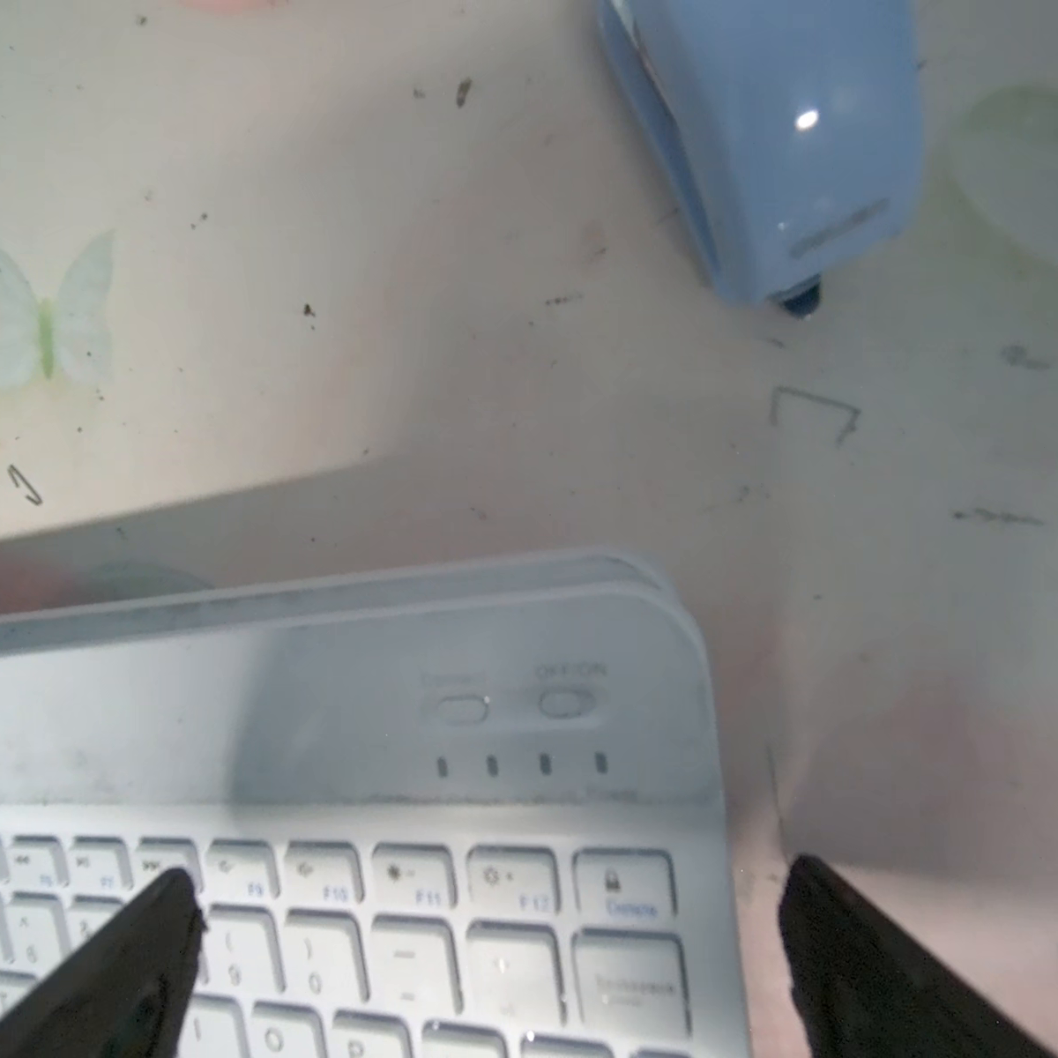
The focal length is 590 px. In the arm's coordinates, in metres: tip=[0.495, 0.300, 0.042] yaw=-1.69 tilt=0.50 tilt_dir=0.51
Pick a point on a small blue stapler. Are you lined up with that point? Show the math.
Small blue stapler: pixel (787, 148)
Going straight down, the gripper lands at: (479, 886)
Error right in the picture ≈ 0.039 m
Error up in the picture ≈ 0.095 m
Picture right, in the arm's axes = (cos(yaw), sin(yaw)) = (cos(-1.69), sin(-1.69)) = (-0.119, -0.993)
Picture up, in the arm's axes = (-sin(yaw), cos(yaw)) = (0.993, -0.119)
Move = error right × picture right + error up × picture up = 0.039 × (-0.119, -0.993) + 0.095 × (0.993, -0.119) = (0.090, -0.050) m
Goal = tip + move = (0.495, 0.300) + (0.090, -0.050) = (0.585, 0.250) m
Length of the move = √(0.090² + (-0.050)²) = 0.103 m
Lined up (within 0.02 m)? 0.103 ≥ 0.02, so no
